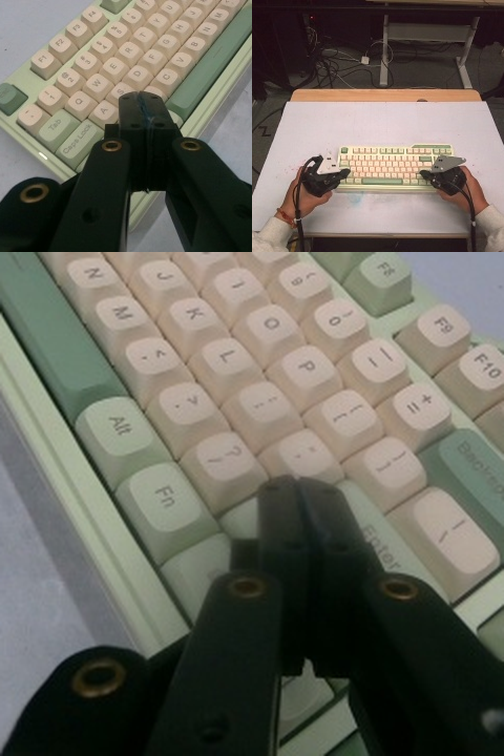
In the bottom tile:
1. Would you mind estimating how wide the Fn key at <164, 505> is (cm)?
Best guess: 1.6 cm.
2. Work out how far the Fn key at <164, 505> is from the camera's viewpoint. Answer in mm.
It's 109 mm away.
